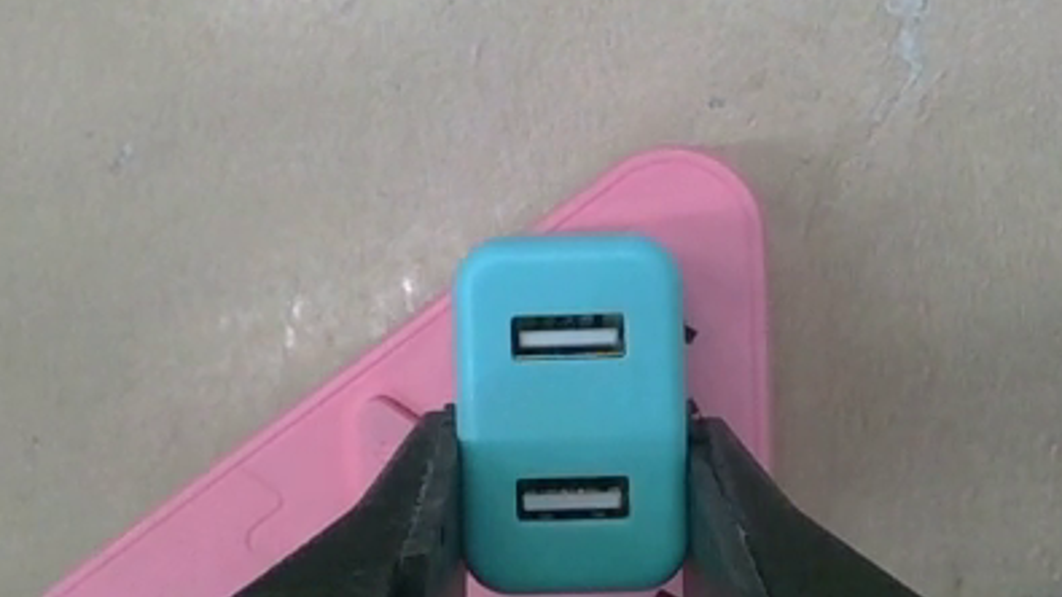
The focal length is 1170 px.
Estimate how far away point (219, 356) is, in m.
0.224
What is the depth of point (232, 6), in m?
0.222
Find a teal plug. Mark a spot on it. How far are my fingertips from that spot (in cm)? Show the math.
Where the fingertips would meet: at (582, 461), depth ≈ 14.8 cm
Teal plug: at (568, 399), depth ≈ 12.9 cm
Ahead = object depth - fingertip depth = 12.9 - 14.8 = -1.9 cm
Right of the fingertips ≈ -0.1 cm
Down from the fingertips ≈ -1.0 cm
Straight-line distance = √(ahead² + right² + down²) = √((-1.9)² + (-0.1)² + (-1.0)²) = 2.1 cm
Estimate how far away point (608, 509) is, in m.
0.130
